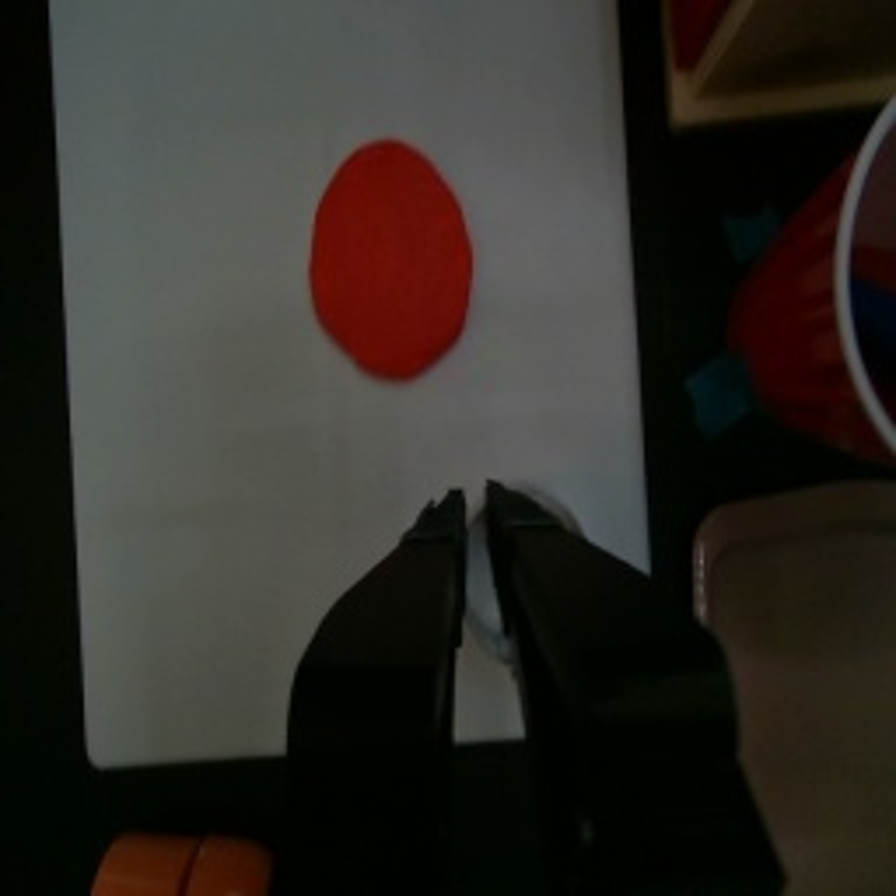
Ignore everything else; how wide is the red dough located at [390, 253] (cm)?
Roughly 7.4 cm.

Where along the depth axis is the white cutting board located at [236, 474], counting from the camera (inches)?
About 10.1 in from the camera.

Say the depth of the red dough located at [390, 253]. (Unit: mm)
The red dough located at [390, 253] sits about 254 mm away.

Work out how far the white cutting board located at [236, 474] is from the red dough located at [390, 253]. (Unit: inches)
I get 4.2 in.

